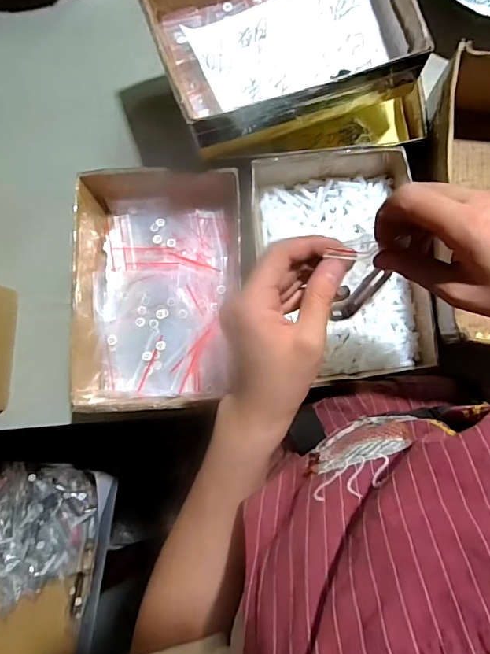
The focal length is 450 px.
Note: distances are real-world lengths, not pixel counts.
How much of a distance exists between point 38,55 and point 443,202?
56.7 centimetres

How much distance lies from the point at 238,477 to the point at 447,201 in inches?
9.13

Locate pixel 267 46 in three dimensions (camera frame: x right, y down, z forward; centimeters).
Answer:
(2.7, -29.8, 46.8)

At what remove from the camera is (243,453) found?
320mm

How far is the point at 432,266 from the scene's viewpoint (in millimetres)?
282

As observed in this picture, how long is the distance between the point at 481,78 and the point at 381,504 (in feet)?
1.498

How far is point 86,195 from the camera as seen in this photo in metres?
0.510

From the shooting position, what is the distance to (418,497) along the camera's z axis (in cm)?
23.3

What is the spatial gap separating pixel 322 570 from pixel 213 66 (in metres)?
0.464

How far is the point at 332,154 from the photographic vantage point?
47.9cm

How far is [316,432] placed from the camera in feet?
1.251

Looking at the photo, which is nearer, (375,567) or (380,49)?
(375,567)

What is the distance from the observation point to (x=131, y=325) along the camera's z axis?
52.8 centimetres

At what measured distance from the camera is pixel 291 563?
10.10 inches

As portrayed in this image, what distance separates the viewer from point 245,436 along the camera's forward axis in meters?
0.317

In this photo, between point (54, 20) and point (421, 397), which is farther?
point (54, 20)

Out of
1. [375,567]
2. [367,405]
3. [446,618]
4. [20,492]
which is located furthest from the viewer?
[20,492]

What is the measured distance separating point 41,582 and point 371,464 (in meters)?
0.698

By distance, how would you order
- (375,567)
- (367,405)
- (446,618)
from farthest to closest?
1. (367,405)
2. (375,567)
3. (446,618)

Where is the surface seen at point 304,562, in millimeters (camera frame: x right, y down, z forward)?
(36, 131, 251)

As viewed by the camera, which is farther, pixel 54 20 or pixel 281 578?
pixel 54 20

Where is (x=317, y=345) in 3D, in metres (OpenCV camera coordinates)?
(0.051, 0.012, 0.294)

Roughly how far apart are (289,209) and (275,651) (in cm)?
42.7
